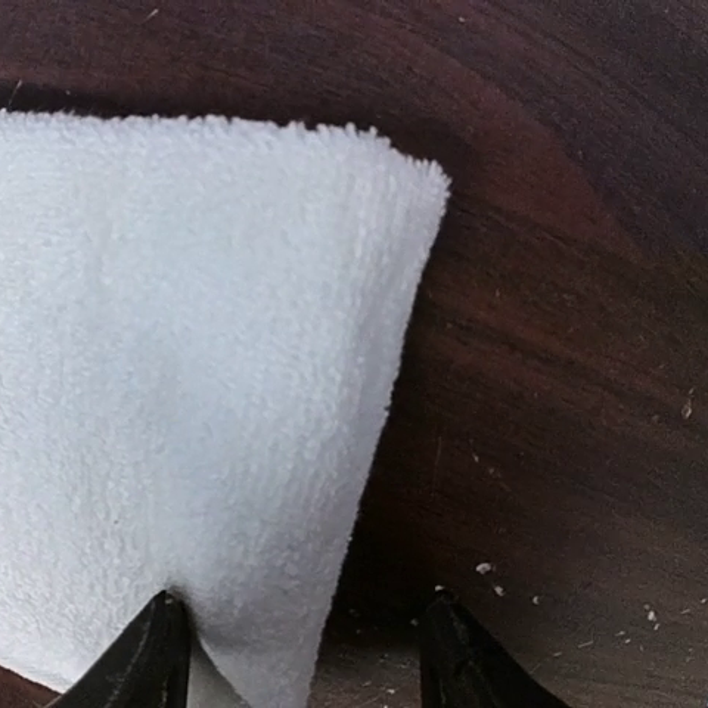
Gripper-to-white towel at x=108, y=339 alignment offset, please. left: 0.037m, up: 0.053m
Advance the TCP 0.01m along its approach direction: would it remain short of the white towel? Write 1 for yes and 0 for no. 1
